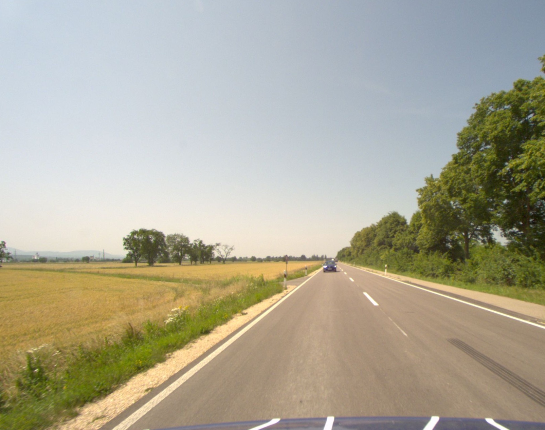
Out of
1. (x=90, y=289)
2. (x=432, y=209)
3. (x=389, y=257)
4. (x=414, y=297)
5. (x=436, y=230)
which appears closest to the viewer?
(x=414, y=297)

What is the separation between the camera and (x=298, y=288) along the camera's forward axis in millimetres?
17734

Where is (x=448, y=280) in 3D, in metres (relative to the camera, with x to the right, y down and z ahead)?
(14.30, 5.13, 22.39)

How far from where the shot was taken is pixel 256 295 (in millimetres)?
15619

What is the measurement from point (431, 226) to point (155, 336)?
29858 millimetres

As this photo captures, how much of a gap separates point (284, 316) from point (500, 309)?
7.82m

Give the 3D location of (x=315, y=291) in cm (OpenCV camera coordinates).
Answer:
(239, 408, 1615)

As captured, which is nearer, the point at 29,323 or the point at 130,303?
the point at 29,323

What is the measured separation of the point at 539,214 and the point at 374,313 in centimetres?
2002

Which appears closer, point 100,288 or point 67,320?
point 67,320

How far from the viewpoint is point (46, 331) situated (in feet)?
38.0

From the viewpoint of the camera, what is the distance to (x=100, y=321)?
43.1ft

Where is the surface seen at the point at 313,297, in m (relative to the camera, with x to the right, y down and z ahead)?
(1.93, 3.69, 13.46)

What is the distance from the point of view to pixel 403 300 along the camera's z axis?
11.3 metres

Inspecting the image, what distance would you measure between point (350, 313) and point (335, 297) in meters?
3.95

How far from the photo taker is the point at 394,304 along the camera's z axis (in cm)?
1027

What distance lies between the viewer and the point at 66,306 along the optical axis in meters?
17.8

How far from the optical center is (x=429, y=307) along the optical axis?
945 centimetres

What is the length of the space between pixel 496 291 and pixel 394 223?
175 ft

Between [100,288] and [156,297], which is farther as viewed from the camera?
[100,288]

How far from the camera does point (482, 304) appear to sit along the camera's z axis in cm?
1069

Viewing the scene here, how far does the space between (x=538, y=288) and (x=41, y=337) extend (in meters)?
19.9

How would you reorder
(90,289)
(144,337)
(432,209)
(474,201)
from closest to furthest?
1. (144,337)
2. (474,201)
3. (90,289)
4. (432,209)
